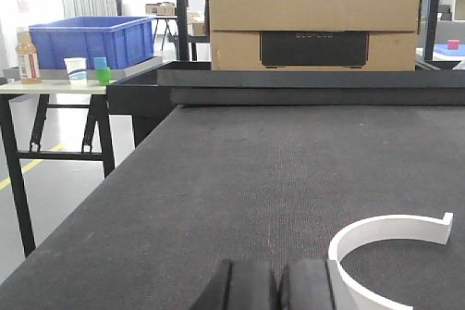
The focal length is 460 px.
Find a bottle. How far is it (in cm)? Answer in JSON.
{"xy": [26, 51], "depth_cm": 146.0}
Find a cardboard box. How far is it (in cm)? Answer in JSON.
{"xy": [276, 18], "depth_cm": 99.7}
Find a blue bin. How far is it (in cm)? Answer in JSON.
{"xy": [120, 39], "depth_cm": 160.9}
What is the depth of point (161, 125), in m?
0.902
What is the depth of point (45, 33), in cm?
156.6
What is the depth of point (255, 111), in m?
0.989
